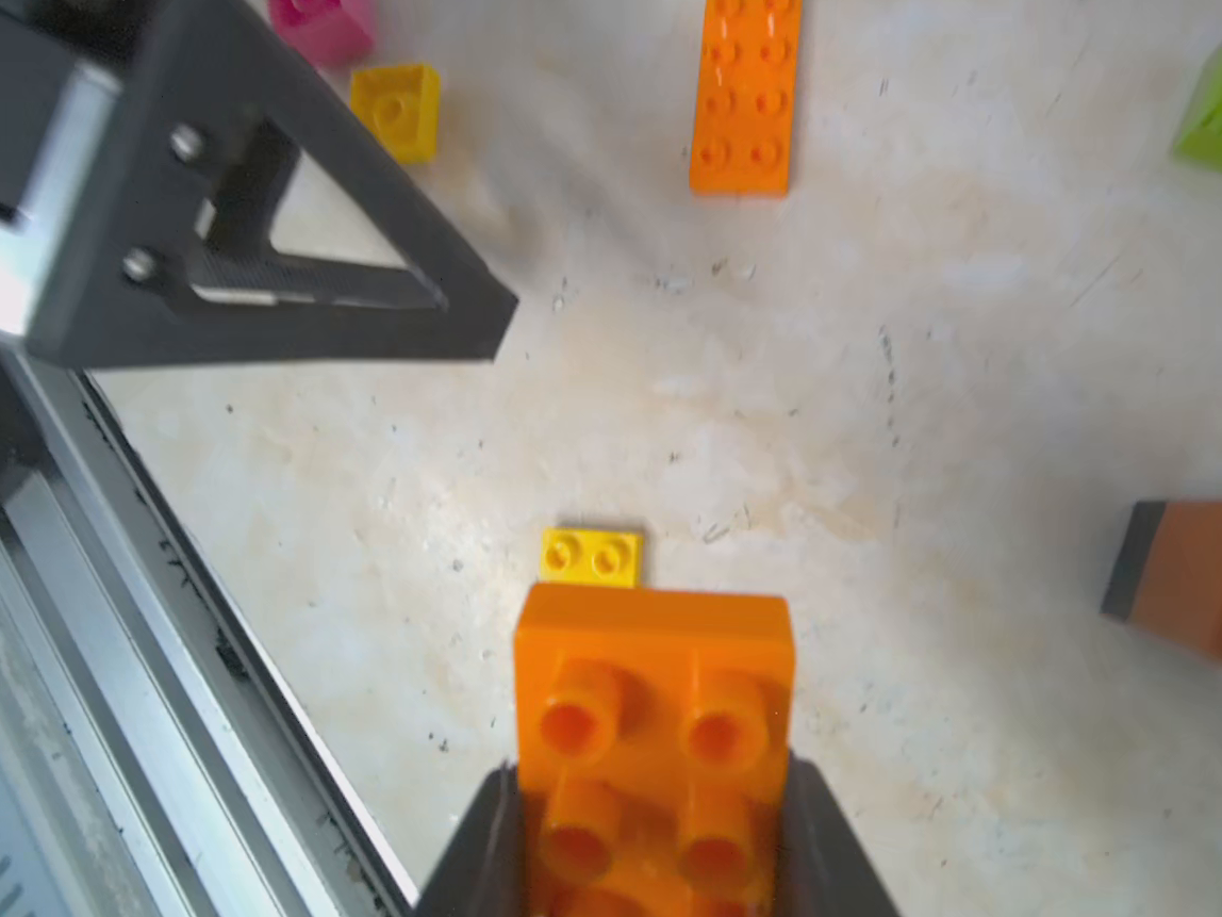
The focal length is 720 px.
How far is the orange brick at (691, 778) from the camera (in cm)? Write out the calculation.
Physical size ≈ 3.0 cm
Edge pixels: (518, 778), (785, 778)
Size in the image = 785 - 518 = 267 px
Distance from the camera = focal length * physical size / size in the image = 720 * 3.0 / 267 = 8.1 cm
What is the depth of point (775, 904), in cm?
8.5
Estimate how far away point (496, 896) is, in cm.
7.2
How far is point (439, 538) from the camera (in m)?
0.248
